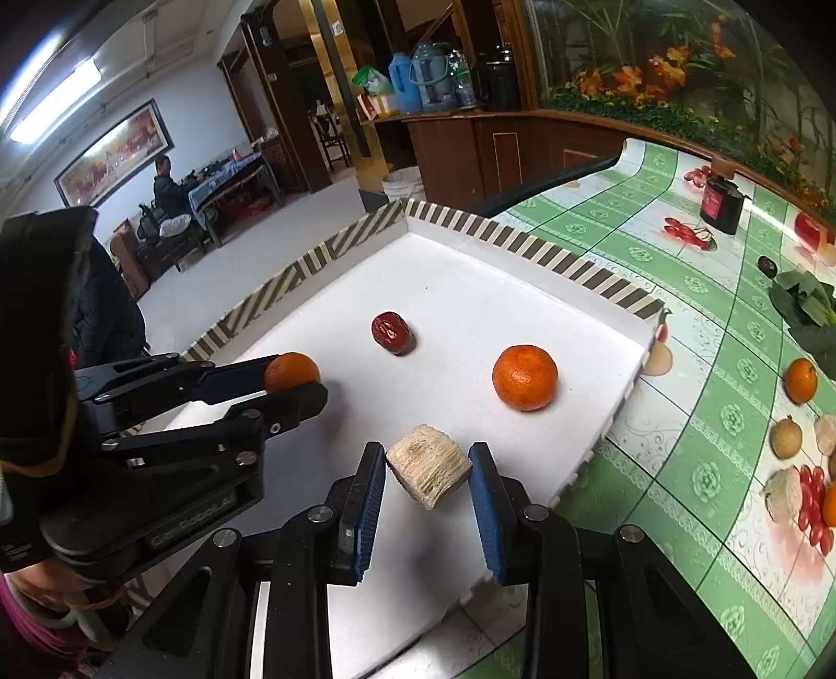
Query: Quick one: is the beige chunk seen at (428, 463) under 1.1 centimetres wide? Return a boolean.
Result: False
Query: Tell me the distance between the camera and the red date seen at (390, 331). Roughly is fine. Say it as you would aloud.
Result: Nineteen centimetres.
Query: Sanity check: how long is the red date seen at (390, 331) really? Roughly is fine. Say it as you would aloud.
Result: Three centimetres.
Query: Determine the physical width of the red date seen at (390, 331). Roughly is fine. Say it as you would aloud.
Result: Two centimetres.
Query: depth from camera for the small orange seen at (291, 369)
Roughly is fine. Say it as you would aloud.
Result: Sixteen centimetres.
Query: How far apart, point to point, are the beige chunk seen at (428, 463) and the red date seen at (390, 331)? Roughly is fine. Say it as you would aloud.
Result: Ten centimetres.
